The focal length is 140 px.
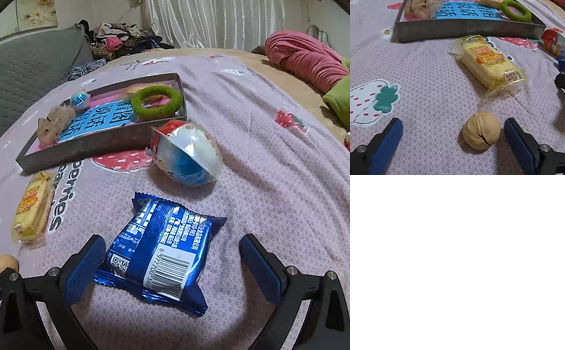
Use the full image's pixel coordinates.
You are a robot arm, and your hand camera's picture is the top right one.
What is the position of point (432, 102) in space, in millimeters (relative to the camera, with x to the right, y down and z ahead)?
(-25, 15, 136)

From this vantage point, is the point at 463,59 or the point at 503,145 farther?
the point at 463,59

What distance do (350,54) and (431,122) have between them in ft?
0.569

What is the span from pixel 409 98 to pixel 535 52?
0.216m

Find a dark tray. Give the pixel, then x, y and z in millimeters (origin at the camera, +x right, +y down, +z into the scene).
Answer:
(468, 31), at (19, -95, 225)

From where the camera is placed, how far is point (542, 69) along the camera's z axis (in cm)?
17.8

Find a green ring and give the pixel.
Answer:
(515,10)

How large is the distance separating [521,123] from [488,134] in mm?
47

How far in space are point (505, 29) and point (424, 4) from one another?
16.6 centimetres

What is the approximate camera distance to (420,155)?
102mm

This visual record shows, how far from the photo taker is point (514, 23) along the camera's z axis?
0.223m

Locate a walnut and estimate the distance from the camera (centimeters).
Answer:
[481, 133], 10.1 centimeters

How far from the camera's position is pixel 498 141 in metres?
0.113

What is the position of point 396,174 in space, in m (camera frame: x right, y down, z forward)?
(-0.048, 0.071, 0.088)

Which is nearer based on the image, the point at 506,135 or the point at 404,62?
the point at 506,135

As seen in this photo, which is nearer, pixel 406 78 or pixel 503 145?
pixel 503 145

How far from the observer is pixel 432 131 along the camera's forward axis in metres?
0.117

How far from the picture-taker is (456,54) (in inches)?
7.56

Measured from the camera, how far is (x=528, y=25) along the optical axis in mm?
229

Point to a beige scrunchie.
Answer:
[423,2]

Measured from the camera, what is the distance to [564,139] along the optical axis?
0.356 ft

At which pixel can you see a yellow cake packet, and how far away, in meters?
[490, 64], 0.141 meters
